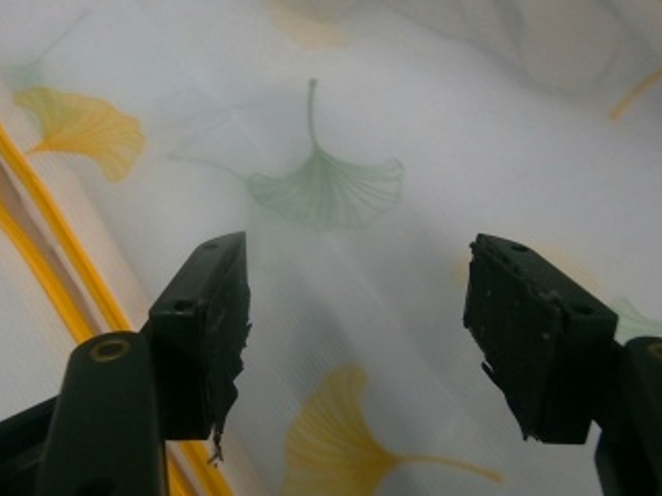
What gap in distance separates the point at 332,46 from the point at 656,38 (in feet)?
0.44

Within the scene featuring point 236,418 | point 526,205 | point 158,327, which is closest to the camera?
point 158,327

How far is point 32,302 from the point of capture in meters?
0.14

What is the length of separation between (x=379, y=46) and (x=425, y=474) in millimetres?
162

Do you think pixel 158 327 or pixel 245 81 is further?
pixel 245 81

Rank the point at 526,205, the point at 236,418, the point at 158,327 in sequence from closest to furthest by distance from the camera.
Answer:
the point at 158,327 → the point at 236,418 → the point at 526,205

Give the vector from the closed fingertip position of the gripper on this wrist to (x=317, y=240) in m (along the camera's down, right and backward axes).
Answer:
(-0.009, -0.009, -0.044)

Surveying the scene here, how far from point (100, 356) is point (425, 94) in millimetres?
159

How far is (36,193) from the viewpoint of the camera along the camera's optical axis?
149mm

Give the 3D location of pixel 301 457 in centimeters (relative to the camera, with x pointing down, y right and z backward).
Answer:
(6.2, -0.9, -13.2)

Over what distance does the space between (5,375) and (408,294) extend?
0.420 ft

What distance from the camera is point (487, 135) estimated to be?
0.582ft

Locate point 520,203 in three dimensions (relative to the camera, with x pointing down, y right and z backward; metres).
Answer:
(-0.016, 0.070, -0.168)

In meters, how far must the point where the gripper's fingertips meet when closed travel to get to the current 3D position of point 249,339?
0.05

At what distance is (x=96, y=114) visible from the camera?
16.3cm

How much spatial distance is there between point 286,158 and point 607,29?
0.15 meters

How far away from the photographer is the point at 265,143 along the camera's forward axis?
0.548ft

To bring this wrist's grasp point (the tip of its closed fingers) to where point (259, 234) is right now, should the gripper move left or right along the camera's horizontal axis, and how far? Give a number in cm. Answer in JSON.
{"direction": "left", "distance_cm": 2.9}

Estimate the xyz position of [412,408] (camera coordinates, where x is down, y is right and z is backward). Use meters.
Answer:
(0.050, 0.025, -0.141)

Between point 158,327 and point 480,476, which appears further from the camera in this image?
point 480,476

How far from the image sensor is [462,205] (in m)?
0.17

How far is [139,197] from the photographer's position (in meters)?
0.15

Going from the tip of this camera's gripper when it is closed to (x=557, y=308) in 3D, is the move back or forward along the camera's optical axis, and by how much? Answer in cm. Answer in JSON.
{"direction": "back", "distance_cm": 4.1}

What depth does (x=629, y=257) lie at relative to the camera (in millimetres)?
162

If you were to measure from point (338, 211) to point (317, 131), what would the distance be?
3.4 centimetres

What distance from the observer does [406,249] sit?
15.9 centimetres

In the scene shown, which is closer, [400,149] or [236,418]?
[236,418]
